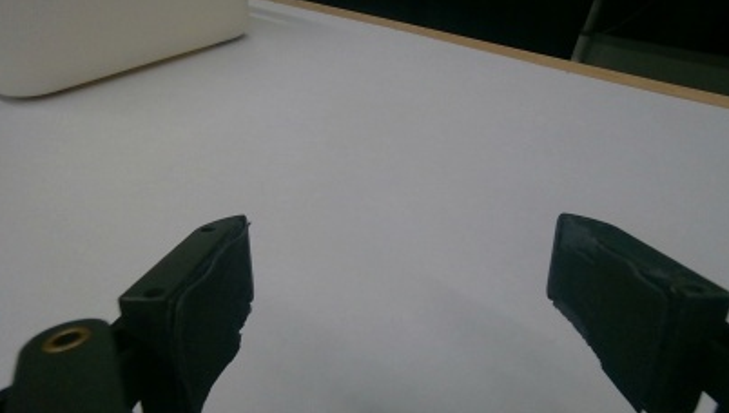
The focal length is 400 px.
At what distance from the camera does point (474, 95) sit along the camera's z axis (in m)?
0.334

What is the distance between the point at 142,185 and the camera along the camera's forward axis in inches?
8.82

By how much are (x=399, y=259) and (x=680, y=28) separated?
167.1 cm

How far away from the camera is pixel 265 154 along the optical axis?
25.1cm

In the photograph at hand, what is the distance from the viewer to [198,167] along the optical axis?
23.9 cm

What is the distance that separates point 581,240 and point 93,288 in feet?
0.606

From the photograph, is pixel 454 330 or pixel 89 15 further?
pixel 89 15

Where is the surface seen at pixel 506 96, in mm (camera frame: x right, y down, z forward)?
(121, -93, 334)

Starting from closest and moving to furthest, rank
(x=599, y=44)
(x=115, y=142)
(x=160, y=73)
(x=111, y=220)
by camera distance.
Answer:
1. (x=111, y=220)
2. (x=115, y=142)
3. (x=160, y=73)
4. (x=599, y=44)

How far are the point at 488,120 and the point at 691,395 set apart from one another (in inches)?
10.04

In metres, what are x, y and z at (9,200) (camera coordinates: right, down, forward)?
(-0.190, -0.003, 0.212)

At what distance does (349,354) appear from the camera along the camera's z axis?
14.8cm

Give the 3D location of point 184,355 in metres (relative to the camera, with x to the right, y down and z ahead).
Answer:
(-0.030, 0.025, 0.065)

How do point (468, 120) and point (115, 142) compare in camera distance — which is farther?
point (468, 120)

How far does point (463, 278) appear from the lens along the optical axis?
17.9 cm

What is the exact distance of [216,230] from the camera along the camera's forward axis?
87 millimetres

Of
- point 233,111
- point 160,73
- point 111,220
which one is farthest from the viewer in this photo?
point 160,73

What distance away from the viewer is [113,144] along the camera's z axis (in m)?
0.258

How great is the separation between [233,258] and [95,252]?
139mm

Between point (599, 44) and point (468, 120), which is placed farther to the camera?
point (599, 44)

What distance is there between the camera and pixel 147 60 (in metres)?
0.350

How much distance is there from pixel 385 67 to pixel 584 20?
1.401 m

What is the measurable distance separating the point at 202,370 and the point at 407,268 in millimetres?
122
